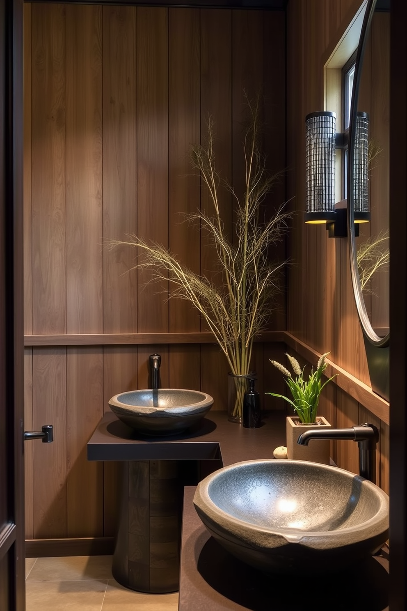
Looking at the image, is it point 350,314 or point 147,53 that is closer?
point 350,314

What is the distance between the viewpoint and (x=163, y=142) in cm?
260

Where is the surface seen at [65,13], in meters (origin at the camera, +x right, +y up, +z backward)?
(-0.63, 1.34, -2.56)

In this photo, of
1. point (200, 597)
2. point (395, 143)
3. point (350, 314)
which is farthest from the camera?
point (350, 314)

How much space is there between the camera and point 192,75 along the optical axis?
8.54ft

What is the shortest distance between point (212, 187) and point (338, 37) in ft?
3.55

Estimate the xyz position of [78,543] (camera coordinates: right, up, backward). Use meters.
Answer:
(-0.58, -1.10, -2.59)

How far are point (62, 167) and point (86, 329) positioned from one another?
2.48ft

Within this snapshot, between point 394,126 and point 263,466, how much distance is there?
0.92 meters

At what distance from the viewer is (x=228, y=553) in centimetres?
110

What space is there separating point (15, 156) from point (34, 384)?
165 cm

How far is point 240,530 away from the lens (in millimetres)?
914

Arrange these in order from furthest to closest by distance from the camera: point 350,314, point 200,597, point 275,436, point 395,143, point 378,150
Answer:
point 275,436, point 350,314, point 378,150, point 200,597, point 395,143

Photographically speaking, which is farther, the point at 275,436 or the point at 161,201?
the point at 161,201

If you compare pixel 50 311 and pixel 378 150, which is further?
pixel 50 311

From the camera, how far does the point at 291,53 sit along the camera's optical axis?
2.46 m

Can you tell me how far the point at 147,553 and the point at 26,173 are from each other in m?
1.73

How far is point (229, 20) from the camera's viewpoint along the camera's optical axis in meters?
2.59

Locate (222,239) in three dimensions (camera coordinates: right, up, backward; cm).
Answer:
(8, 28, -236)

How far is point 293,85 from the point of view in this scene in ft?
7.89

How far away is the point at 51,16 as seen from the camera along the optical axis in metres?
2.56

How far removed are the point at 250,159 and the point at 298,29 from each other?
0.57m

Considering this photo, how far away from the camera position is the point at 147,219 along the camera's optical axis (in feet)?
8.57
